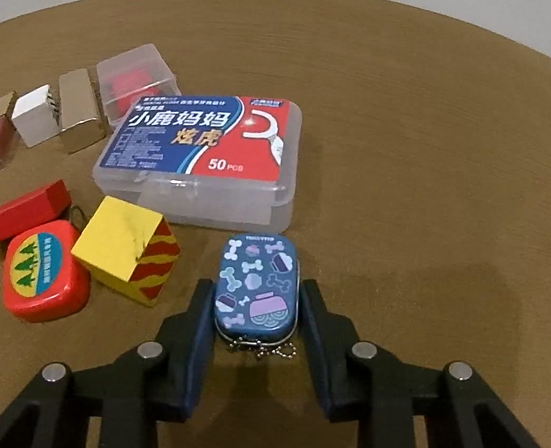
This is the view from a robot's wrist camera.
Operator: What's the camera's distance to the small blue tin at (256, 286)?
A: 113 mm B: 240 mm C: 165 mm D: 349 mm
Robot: A: 113 mm
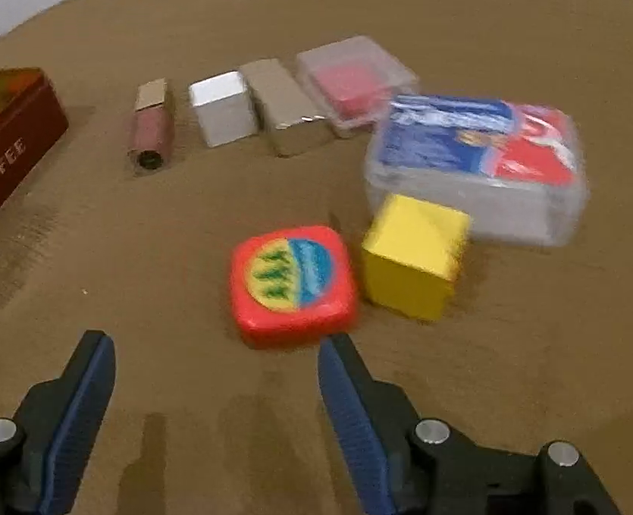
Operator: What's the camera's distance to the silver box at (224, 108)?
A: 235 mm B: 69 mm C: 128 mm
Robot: A: 235 mm
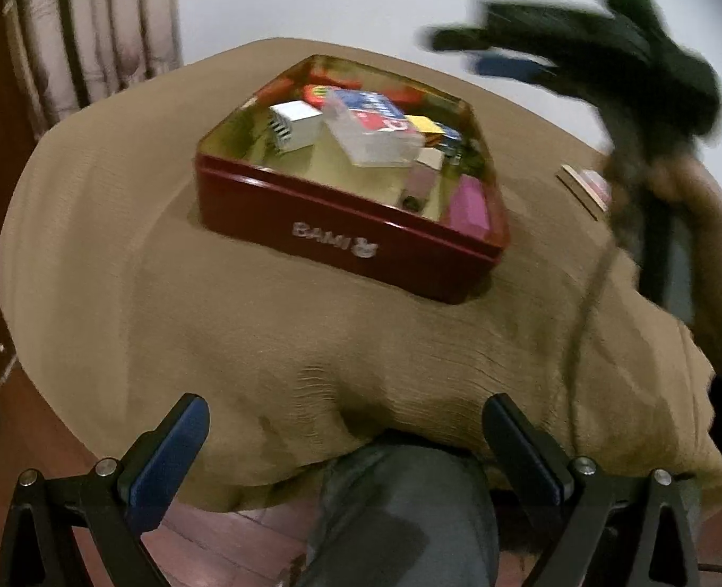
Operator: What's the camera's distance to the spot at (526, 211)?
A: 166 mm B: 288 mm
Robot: B: 288 mm
